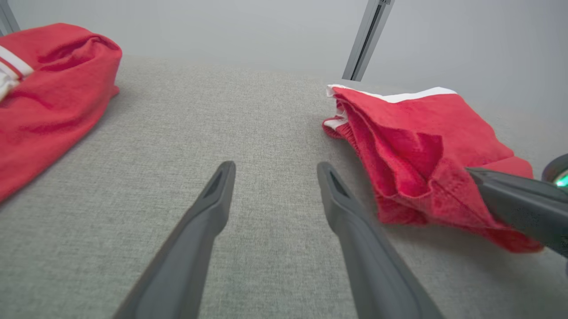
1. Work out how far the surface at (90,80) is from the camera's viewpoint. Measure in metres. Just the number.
0.177
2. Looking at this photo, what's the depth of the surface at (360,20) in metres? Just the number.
0.578
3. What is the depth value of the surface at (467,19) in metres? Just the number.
0.569
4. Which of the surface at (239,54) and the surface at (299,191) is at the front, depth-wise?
surface at (299,191)
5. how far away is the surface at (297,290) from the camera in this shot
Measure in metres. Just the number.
0.122
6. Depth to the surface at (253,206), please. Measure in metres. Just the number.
0.154
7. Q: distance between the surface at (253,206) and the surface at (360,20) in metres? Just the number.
0.625
